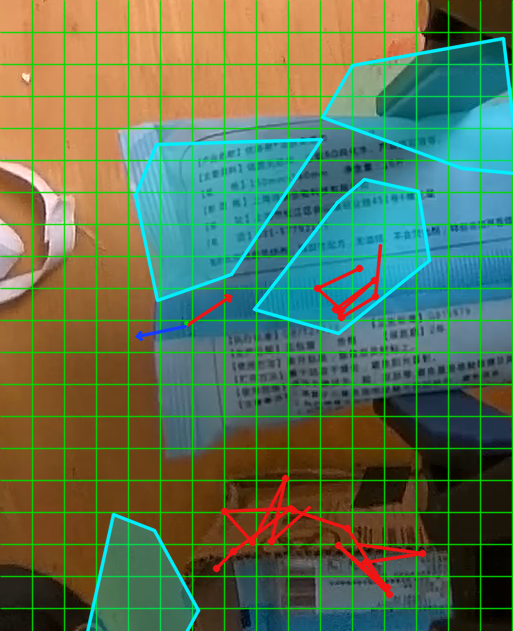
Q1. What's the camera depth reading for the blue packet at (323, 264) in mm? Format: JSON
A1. {"value_mm": 133}

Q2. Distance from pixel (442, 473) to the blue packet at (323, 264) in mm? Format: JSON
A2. {"value_mm": 47}

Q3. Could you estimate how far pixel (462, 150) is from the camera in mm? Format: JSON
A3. {"value_mm": 127}

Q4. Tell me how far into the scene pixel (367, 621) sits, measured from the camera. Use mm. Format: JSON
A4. {"value_mm": 264}

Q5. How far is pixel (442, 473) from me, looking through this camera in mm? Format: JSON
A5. {"value_mm": 104}

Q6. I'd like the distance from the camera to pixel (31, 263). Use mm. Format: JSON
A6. {"value_mm": 279}

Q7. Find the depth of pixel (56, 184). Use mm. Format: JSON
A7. {"value_mm": 275}

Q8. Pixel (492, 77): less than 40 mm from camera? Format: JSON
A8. {"value": false}

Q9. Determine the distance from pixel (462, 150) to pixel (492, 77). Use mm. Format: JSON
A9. {"value_mm": 25}

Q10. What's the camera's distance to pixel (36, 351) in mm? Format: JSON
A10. {"value_mm": 288}

